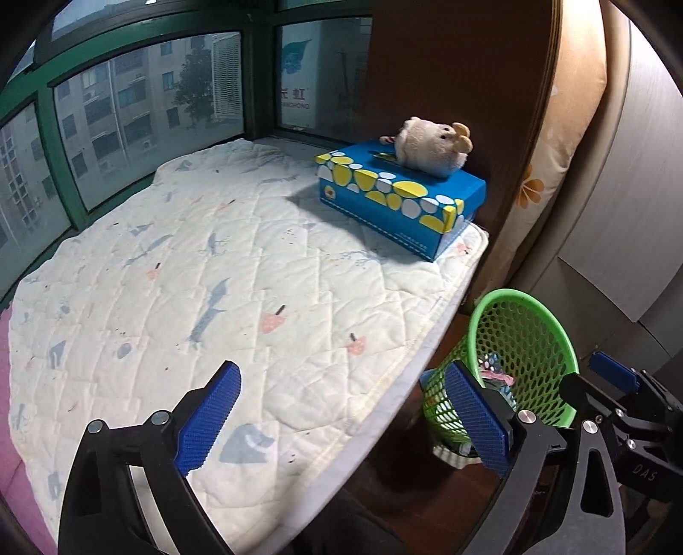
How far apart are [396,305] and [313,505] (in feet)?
0.73

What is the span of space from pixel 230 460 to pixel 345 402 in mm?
115

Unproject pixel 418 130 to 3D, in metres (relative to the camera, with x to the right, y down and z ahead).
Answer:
(0.102, -0.211, 0.290)

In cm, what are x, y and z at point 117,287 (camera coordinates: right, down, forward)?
(-33.8, -0.4, 29.0)

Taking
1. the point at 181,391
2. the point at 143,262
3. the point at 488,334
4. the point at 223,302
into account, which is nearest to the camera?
the point at 181,391

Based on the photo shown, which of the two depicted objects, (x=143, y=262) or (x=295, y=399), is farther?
(x=143, y=262)

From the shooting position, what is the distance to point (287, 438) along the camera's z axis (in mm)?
194

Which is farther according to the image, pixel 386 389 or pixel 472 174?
pixel 472 174

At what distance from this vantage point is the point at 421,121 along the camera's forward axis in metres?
0.29

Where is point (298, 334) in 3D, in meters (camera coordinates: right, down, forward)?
(-0.043, 0.045, 0.264)

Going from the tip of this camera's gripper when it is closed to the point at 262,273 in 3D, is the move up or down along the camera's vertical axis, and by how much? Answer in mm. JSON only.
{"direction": "up", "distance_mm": 57}

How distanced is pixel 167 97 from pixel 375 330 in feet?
2.50

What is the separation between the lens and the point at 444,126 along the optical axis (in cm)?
28.1

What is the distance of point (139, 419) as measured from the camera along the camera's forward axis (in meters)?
0.18

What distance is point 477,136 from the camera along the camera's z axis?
1.070ft

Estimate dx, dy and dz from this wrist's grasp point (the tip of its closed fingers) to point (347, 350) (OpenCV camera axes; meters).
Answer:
(0.007, 0.024, 0.123)

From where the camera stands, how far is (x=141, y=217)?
41.2 centimetres

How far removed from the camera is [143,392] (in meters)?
0.20

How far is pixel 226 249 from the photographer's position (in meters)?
0.35

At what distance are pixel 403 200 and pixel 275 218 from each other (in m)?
0.20

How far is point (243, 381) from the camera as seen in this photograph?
0.23 metres

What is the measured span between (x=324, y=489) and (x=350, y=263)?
257mm

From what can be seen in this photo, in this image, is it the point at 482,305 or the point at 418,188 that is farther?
the point at 482,305

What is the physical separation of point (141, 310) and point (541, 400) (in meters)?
0.69

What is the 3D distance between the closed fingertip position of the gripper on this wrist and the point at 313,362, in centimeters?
12.1

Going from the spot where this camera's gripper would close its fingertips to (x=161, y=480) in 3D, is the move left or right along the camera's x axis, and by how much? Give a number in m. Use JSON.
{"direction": "left", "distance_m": 0.043}

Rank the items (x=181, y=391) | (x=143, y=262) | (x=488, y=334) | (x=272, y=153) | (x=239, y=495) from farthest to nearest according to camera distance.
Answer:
1. (x=272, y=153)
2. (x=488, y=334)
3. (x=143, y=262)
4. (x=181, y=391)
5. (x=239, y=495)
